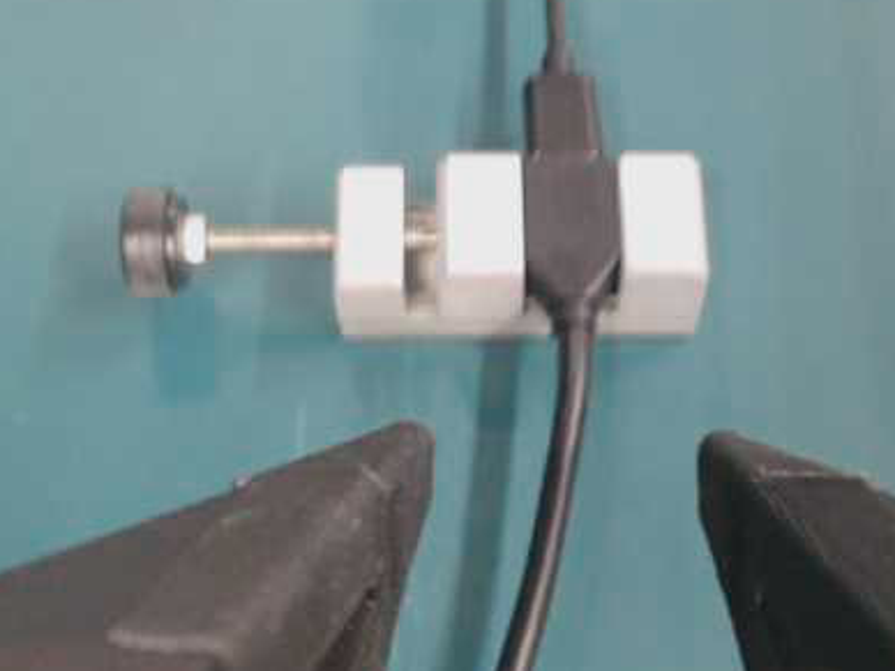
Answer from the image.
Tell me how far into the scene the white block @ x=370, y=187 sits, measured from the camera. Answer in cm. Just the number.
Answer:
25.0
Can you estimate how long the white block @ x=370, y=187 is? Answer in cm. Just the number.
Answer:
2.8
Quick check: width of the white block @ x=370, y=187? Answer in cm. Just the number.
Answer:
1.1
